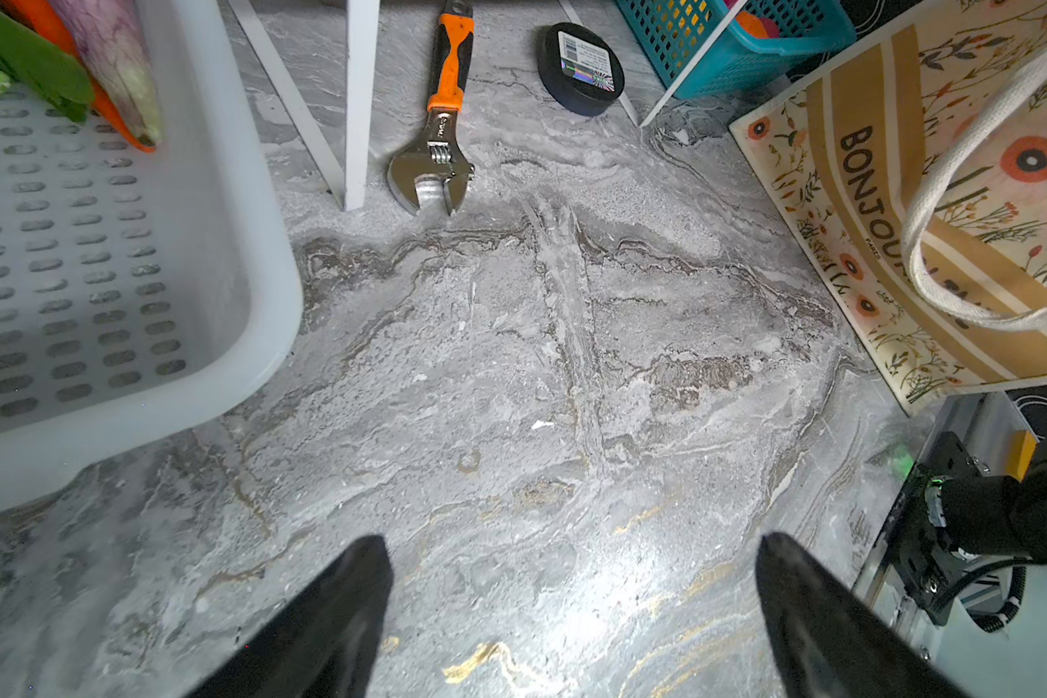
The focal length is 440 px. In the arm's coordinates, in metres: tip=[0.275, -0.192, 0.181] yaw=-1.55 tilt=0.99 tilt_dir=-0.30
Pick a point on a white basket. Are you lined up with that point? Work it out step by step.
White basket: pixel (126, 285)
Going straight down, the gripper lands at: (429, 551)
Error right in the picture: about -0.155 m
Error up in the picture: about 0.105 m
Picture right, in the arm's axes = (cos(yaw), sin(yaw)) = (cos(-1.55), sin(-1.55)) = (0.021, -1.000)
Picture up, in the arm's axes = (-sin(yaw), cos(yaw)) = (1.000, 0.021)
Move = error right * picture right + error up * picture up = -0.155 * (0.021, -1.000) + 0.105 * (1.000, 0.021) = (0.102, 0.157) m
New position = tip + move = (0.275, -0.192) + (0.102, 0.157) = (0.377, -0.035) m
Length of the move = sqrt(0.102^2 + 0.157^2) = 0.187 m
Lined up (within 0.02 m)? 0.187 >= 0.02, so no
